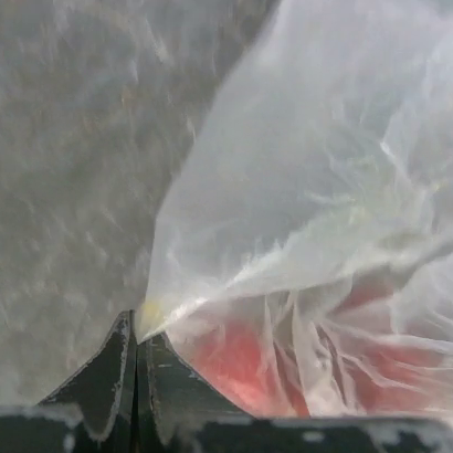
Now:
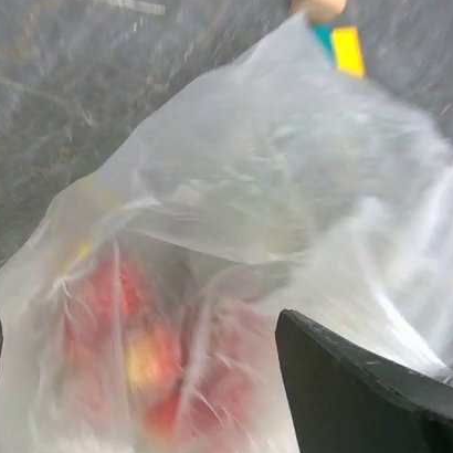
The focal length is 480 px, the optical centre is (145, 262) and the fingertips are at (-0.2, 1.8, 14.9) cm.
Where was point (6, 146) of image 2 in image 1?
[49, 86]
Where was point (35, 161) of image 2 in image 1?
[90, 109]
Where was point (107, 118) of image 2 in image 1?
[185, 51]
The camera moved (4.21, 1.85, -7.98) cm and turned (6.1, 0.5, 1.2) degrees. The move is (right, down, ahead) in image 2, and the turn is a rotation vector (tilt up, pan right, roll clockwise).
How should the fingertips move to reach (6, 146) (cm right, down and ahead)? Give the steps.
Match in image 1: (49, 86)
Lens distortion: small
Corrected for the turn = (49, 86) rotated by (-6.1, -0.5, -1.2) degrees = (45, 144)
Parallax in x = 45 - 6 = 39 px
Pixels from centre = 45 - 145 = -100 px
Depth = (focal length × move right - pixels from centre × move ahead) / parallax = (480 × 4.21 - (-100) × (-7.98)) / 39 = (2020.8 - 798) / 39 = 1222.8 / 39 = 31.4 cm
Right of the camera = (x - centre x) × depth / focal length = (6 - 145) × 31.4 / 480 = -9.1 cm
Down from the camera = (y - centre y) × depth / focal length = (146 - 262) × 31.4 / 480 = -7.6 cm
Offset = (right, down, depth) - fingertips = (-9.1, -7.6, 31.4) - (-0.2, 1.8, 14.9) = (-8.9, -9.4, 16.5) cm
Between the fingers? no
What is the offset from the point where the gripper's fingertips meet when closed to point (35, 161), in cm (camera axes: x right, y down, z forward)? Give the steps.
Match in image 1: (90, 109)
Lens distortion: small
Corrected for the turn = (90, 109) rotated by (-6.1, -0.5, -1.2) degrees = (85, 165)
Parallax in x = 85 - 35 = 50 px
Pixels from centre = 85 - 145 = -60 px
Depth = (focal length × move right - pixels from centre × move ahead) / parallax = (480 × 4.21 - (-60) × (-7.98)) / 50 = (2020.8 - 478.8) / 50 = 1542 / 50 = 30.8 cm
Right of the camera = (x - centre x) × depth / focal length = (35 - 145) × 30.8 / 480 = -7.1 cm
Down from the camera = (y - centre y) × depth / focal length = (161 - 262) × 30.8 / 480 = -6.5 cm
Offset = (right, down, depth) - fingertips = (-7.1, -6.5, 30.8) - (-0.2, 1.8, 14.9) = (-6.9, -8.3, 15.9) cm
Between the fingers? no
